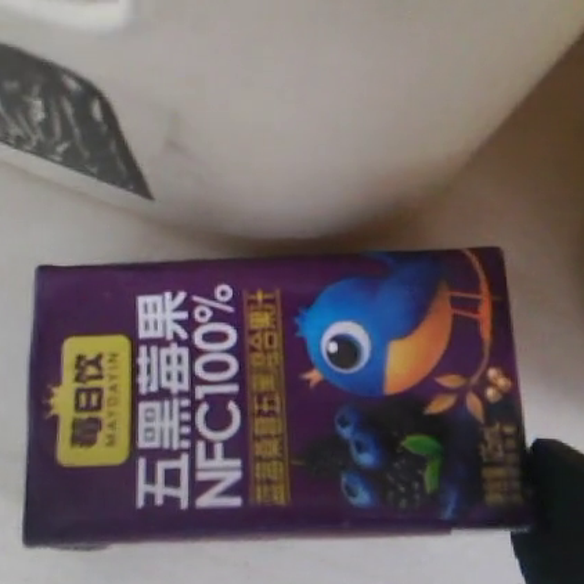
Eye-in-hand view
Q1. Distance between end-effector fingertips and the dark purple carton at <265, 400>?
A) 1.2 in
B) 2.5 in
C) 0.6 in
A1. C

